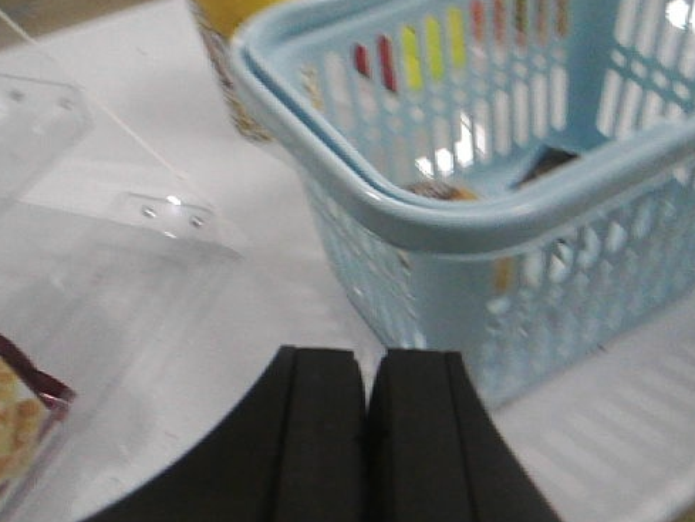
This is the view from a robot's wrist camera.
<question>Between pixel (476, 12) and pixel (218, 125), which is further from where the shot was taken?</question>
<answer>pixel (218, 125)</answer>
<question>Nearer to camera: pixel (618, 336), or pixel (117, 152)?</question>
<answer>pixel (618, 336)</answer>
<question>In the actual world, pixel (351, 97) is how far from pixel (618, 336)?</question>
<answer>233 millimeters</answer>
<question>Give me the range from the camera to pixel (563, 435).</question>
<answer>409 millimeters</answer>
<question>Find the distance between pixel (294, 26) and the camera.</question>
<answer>418 millimeters</answer>
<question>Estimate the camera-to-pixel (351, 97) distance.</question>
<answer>456 millimeters</answer>
